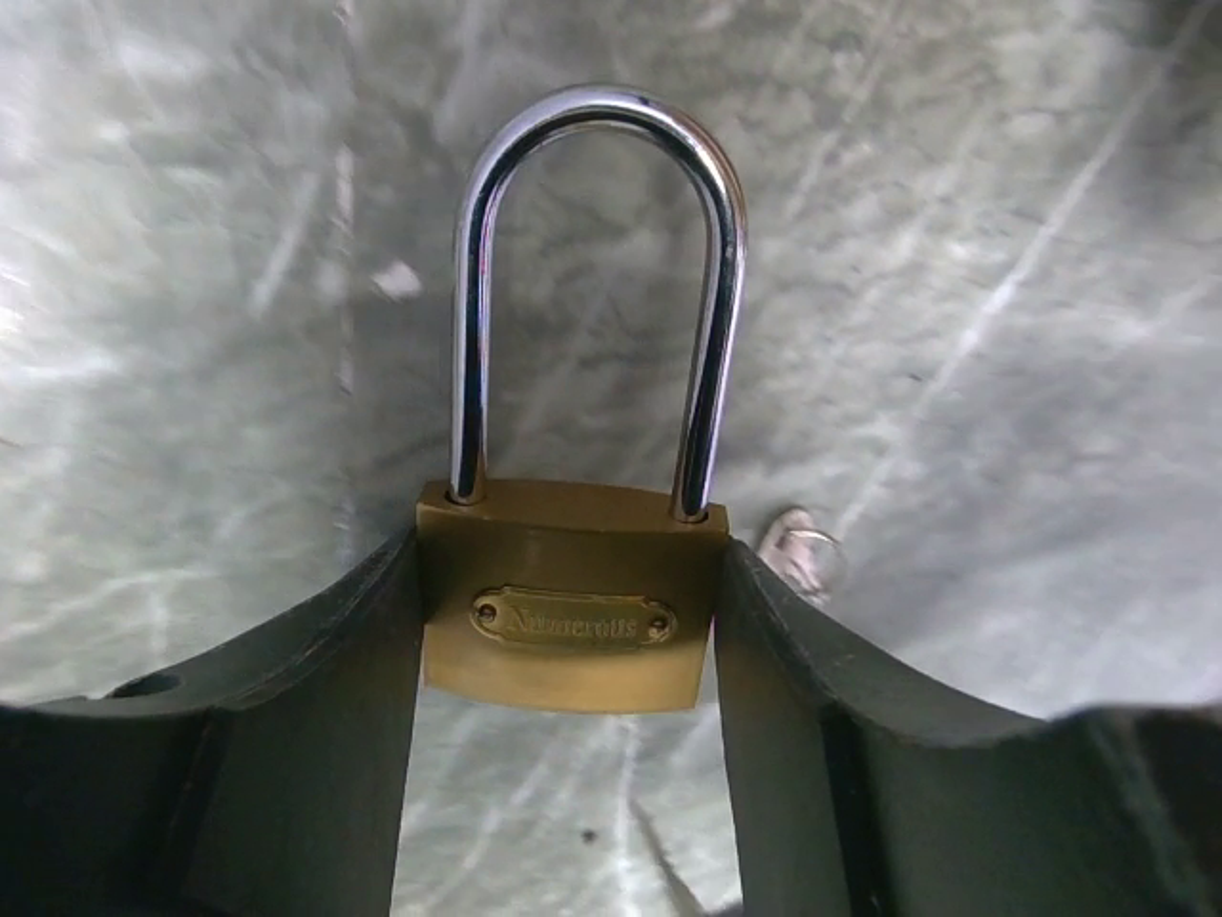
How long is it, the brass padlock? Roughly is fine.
11 cm.
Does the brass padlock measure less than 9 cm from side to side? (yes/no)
Yes.
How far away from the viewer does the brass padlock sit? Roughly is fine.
14 cm.
